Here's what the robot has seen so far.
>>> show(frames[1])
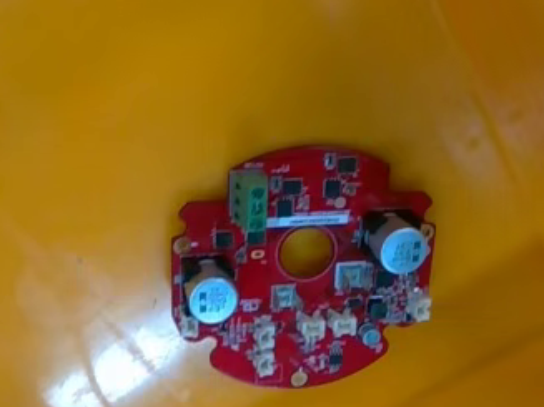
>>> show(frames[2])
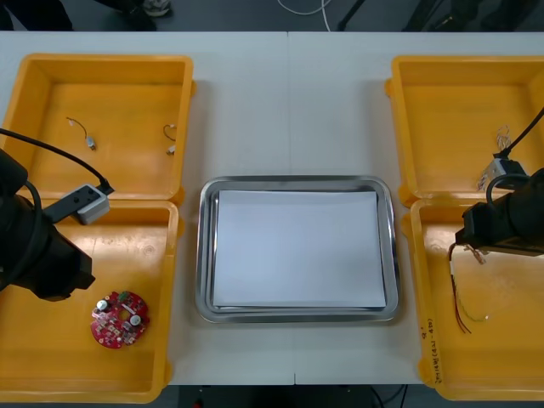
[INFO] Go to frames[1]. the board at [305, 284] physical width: 9.0 centimetres
